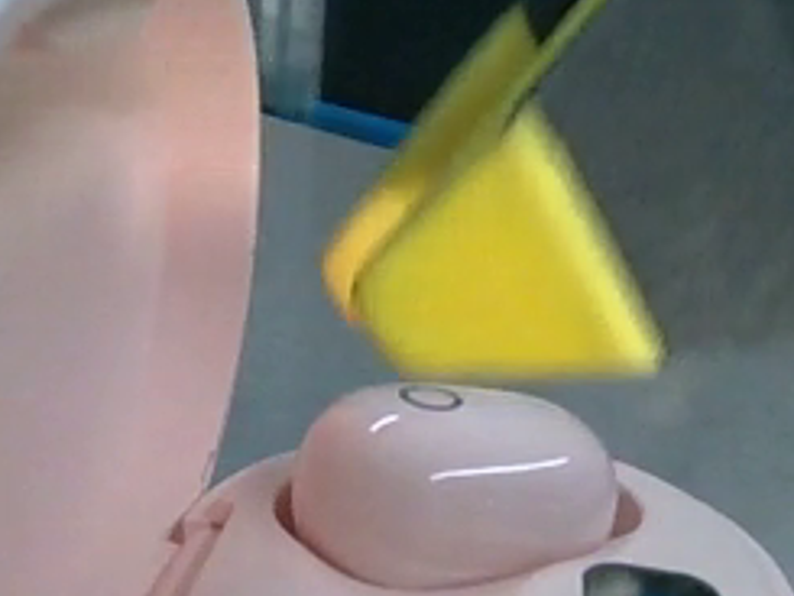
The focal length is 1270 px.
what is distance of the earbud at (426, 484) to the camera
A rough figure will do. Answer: 0.08 m, roughly.
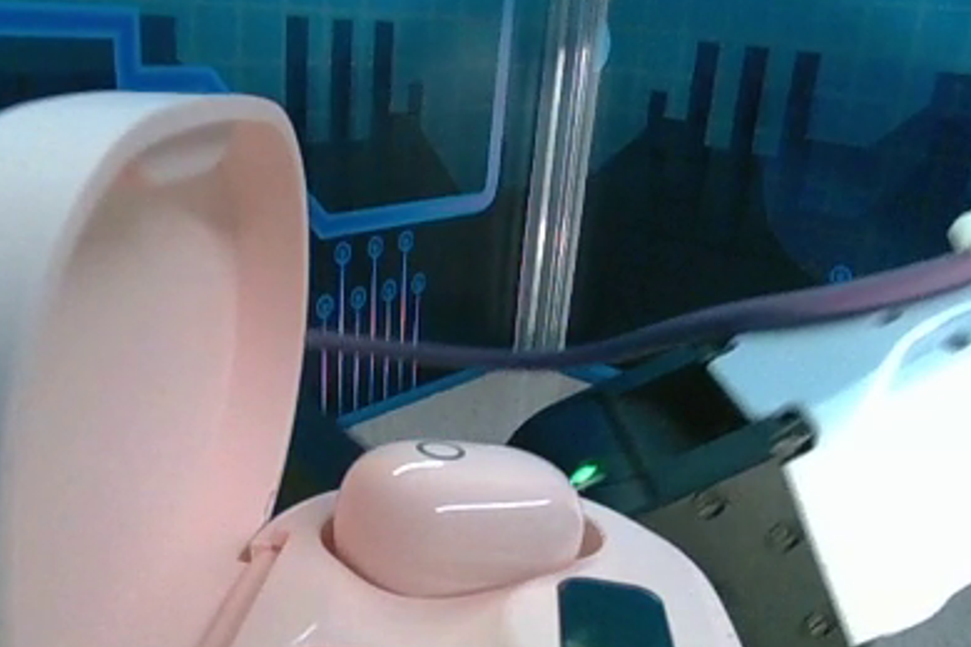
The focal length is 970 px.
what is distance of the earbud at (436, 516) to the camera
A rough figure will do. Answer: 0.08 m, roughly.
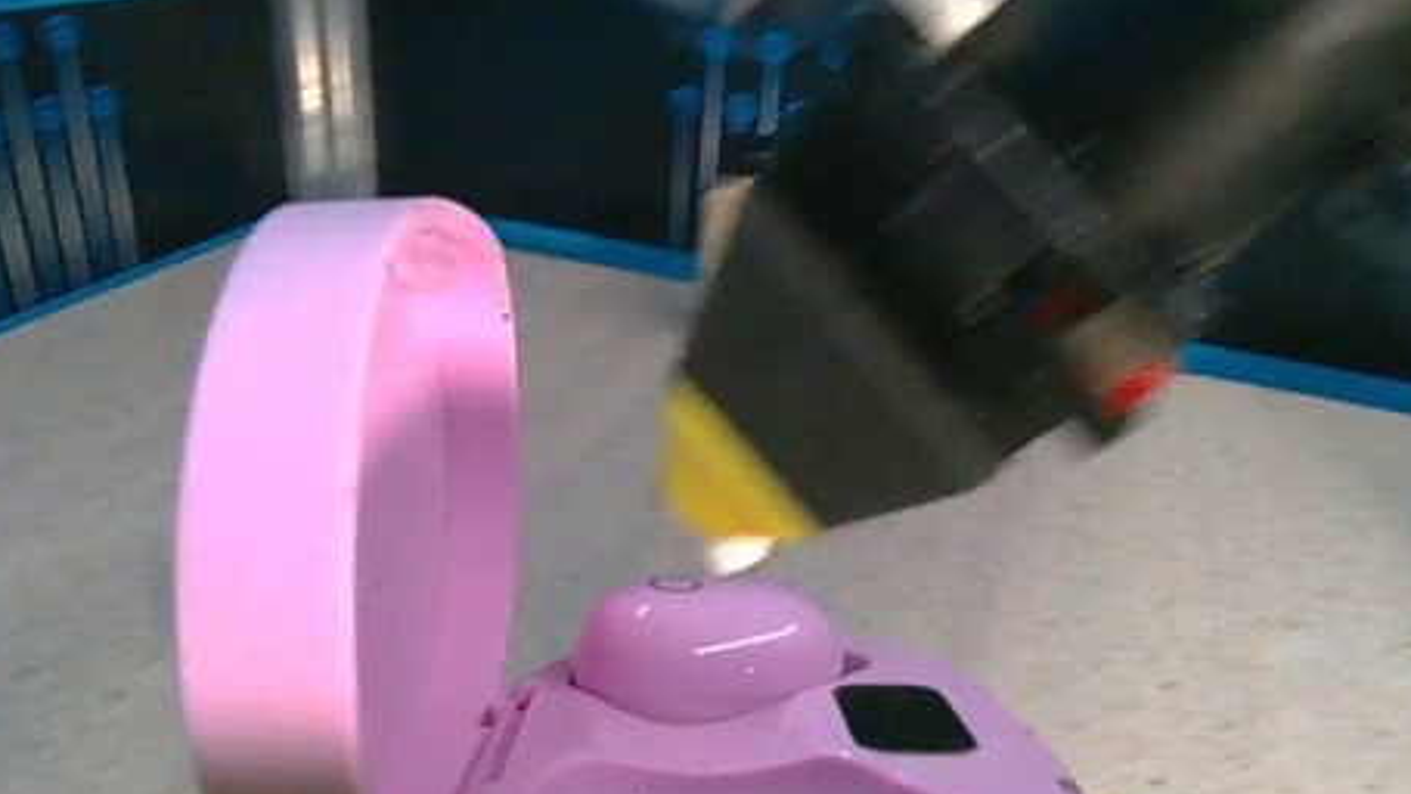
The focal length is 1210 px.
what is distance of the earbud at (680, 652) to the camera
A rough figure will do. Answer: 0.08 m, roughly.
